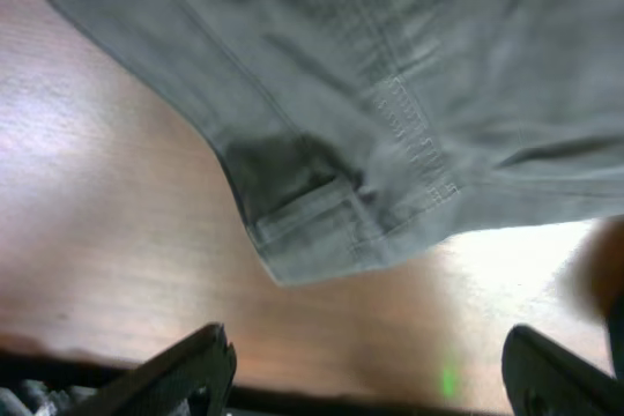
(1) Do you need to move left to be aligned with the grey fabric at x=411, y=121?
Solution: no
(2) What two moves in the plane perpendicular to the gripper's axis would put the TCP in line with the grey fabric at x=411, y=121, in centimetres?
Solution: 1.9cm right, 3.7cm up.
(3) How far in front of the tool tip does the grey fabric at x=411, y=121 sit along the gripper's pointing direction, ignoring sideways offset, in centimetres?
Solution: Roughly 9.0cm.
